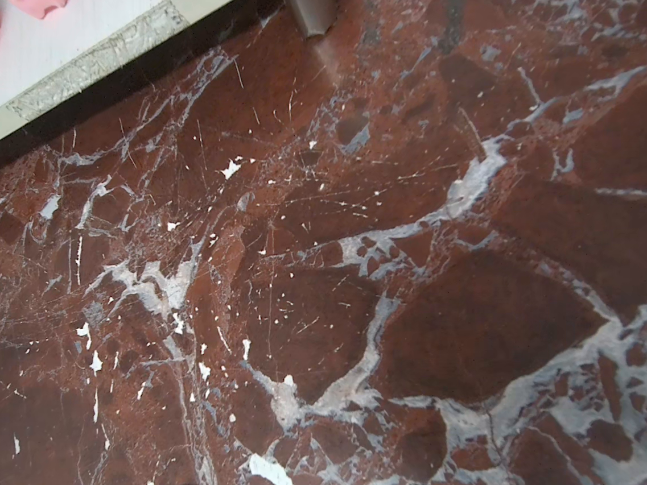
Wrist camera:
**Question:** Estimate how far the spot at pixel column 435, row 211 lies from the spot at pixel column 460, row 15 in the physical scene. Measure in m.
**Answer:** Going straight from the spot at pixel column 460, row 15 to the spot at pixel column 435, row 211 covers 0.096 m.

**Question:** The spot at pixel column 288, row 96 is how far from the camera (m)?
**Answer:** Along the camera's viewing axis, the spot at pixel column 288, row 96 is 0.231 m out.

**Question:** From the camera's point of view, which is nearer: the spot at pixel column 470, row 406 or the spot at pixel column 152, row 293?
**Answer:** Looking at the spot at pixel column 470, row 406 and the spot at pixel column 152, row 293, what sits nearer the lens is the spot at pixel column 470, row 406.

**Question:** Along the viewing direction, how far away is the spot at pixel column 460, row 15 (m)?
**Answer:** Judging by eye, the spot at pixel column 460, row 15 is 0.209 m from the camera.

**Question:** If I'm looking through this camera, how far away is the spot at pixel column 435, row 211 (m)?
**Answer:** Seen from the camera, the spot at pixel column 435, row 211 lies at a depth of 0.186 m.

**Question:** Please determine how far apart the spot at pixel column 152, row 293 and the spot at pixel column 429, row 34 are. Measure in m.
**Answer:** The spot at pixel column 152, row 293 and the spot at pixel column 429, row 34 are 0.204 m apart.

